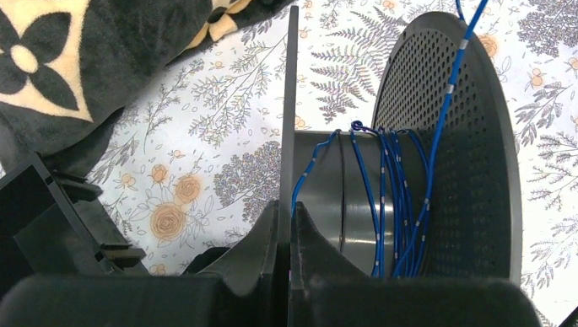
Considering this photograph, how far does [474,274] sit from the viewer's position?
0.115 meters

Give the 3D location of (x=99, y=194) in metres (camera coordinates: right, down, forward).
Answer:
(-0.212, 0.034, 0.407)

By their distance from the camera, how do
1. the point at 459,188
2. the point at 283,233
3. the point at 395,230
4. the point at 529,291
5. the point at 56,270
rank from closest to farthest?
the point at 283,233, the point at 459,188, the point at 395,230, the point at 529,291, the point at 56,270

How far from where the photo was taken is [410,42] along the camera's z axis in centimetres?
18.6

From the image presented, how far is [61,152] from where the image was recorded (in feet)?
1.277

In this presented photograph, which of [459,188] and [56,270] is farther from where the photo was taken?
[56,270]

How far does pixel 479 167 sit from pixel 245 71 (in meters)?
0.350

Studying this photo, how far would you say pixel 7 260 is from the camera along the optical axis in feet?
1.222

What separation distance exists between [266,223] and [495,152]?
0.237ft

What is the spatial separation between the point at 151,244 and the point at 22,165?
0.144m

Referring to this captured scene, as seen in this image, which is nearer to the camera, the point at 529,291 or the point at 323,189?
the point at 323,189

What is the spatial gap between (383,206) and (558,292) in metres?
0.308

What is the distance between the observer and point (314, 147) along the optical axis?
6.64 inches

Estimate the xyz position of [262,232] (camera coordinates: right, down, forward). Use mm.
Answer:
(-8, 20, 106)

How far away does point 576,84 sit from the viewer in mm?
388

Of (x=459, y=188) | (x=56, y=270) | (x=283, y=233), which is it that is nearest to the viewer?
(x=283, y=233)

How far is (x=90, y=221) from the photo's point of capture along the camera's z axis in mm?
341

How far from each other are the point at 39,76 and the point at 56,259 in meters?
0.199

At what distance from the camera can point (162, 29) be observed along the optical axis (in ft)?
1.141

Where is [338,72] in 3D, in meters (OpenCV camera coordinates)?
(0.058, -0.104, 0.416)

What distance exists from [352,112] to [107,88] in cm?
25.6

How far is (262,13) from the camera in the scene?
16.86 inches
